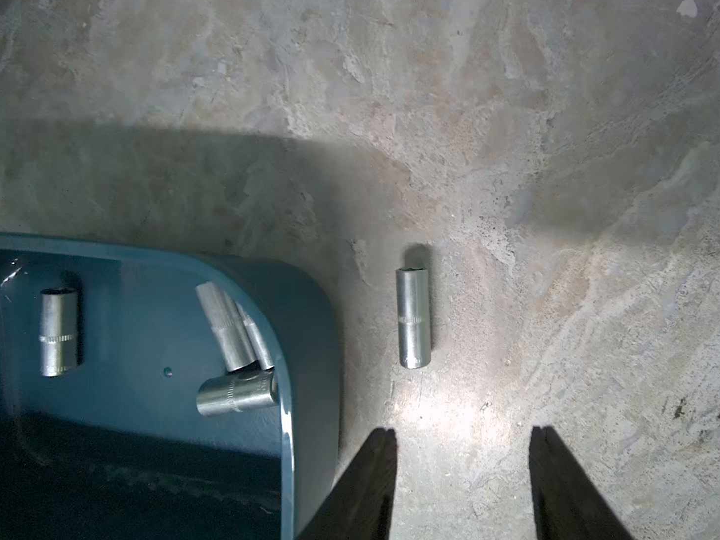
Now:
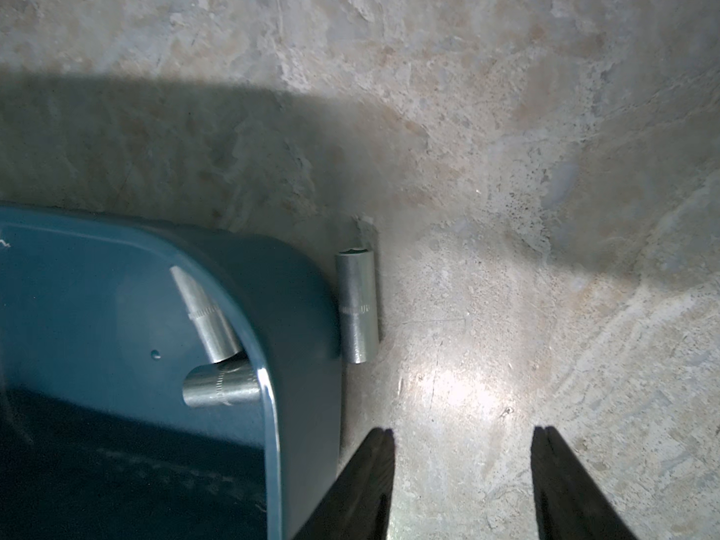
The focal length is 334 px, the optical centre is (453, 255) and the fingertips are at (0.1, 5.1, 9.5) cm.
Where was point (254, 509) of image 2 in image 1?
[259, 512]
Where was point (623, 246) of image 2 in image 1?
[574, 256]
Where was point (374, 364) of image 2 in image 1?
[368, 369]
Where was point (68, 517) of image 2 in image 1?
[81, 528]
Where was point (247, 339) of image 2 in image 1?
[270, 348]
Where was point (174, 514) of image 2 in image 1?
[183, 519]
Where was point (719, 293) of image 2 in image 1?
[652, 292]
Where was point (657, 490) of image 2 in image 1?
[618, 468]
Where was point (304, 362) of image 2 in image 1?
[312, 368]
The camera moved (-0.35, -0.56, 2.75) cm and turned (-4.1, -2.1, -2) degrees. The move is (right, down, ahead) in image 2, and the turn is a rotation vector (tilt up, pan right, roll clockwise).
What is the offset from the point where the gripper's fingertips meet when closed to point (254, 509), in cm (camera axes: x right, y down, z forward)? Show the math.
Match in image 1: (259, 512)
Lens distortion: small
Corrected for the turn = (259, 512) rotated by (4.1, 2.1, 2) degrees = (276, 465)
Shift in y = 465 - 509 = -44 px
Pixels from centre = 465 - 255 = 210 px
Depth = (focal length * move down - pixels from centre * move ahead) / shift = (334 * (-0.56) - 210 * 2.75) / (-44) = (-187.04 - 577.5) / (-44) = -764.54 / (-44) = 17.4 cm
Right of the camera: about -10.4 cm
Down from the camera: about 12.4 cm
From the fingertips = (right, down, depth) - fingertips = (-10.4, 12.4, 17.4) - (0.1, 5.1, 9.5) = (-10.5, 7.3, 7.9) cm
Is that point where the fingertips would close? no
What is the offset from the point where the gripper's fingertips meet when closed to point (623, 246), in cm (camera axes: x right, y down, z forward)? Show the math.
Match in image 1: (574, 256)
Lens distortion: small
Corrected for the turn = (574, 256) rotated by (4.1, 2.1, 2) degrees = (589, 236)
Shift in x = 589 - 623 = -34 px
Pixels from centre = 589 - 453 = 136 px
Depth = (focal length * move right - pixels from centre * move ahead) / shift = (334 * (-0.35) - 136 * 2.75) / (-34) = (-116.9 - 374) / (-34) = -490.9 / (-34) = 14.4 cm
Right of the camera = (x - centre x) * depth / focal length = (623 - 453) * 14.4 / 334 = 7.3 cm
Down from the camera = (y - centre y) * depth / focal length = (246 - 255) * 14.4 / 334 = -0.4 cm
From the fingertips = (right, down, depth) - fingertips = (7.3, -0.4, 14.4) - (0.1, 5.1, 9.5) = (7.2, -5.5, 4.9) cm
Is that point where the fingertips would close? no
